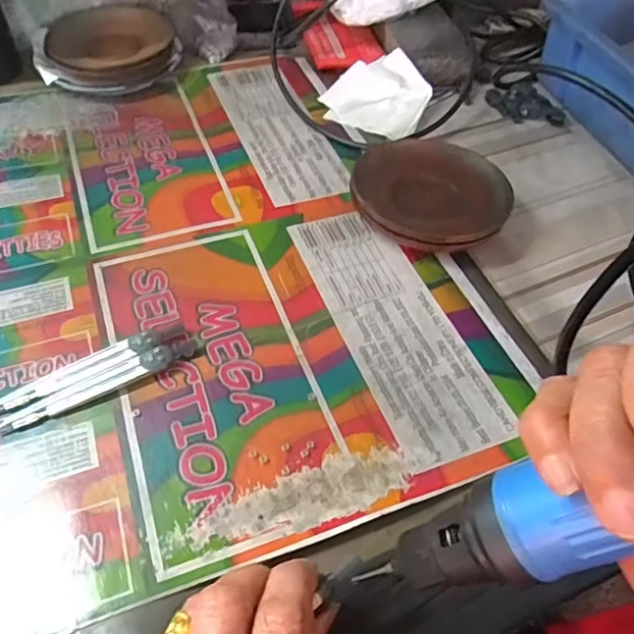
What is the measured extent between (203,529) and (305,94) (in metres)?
0.41

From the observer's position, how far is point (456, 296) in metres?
0.38

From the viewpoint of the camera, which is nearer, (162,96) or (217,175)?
(217,175)

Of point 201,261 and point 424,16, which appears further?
point 424,16

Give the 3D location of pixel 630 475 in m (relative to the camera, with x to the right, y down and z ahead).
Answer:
(0.075, 0.038, 0.134)

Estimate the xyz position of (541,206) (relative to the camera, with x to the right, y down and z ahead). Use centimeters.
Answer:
(18.1, -8.9, 45.6)

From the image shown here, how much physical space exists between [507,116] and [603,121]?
0.270 feet

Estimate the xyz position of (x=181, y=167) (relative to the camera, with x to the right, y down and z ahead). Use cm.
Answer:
(-11.1, -12.2, 46.0)

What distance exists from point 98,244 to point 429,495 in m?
0.28

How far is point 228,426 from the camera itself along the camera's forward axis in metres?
0.31

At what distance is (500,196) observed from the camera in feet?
1.38

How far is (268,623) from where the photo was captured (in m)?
0.19

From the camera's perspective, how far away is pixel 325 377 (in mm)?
337

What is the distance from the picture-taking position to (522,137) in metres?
0.52

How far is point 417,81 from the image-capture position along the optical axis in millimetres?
539

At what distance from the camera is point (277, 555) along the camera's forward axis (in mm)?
265

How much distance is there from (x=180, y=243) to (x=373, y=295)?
141mm

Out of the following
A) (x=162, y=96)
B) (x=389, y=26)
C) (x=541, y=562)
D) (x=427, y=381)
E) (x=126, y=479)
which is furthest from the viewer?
(x=389, y=26)

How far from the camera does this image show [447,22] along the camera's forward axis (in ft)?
1.98

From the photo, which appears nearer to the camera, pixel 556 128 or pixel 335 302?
pixel 335 302

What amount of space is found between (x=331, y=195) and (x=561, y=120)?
25.5 centimetres

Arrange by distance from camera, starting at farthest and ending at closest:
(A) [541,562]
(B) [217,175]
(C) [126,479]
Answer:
(B) [217,175] → (C) [126,479] → (A) [541,562]

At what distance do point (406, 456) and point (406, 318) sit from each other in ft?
0.32
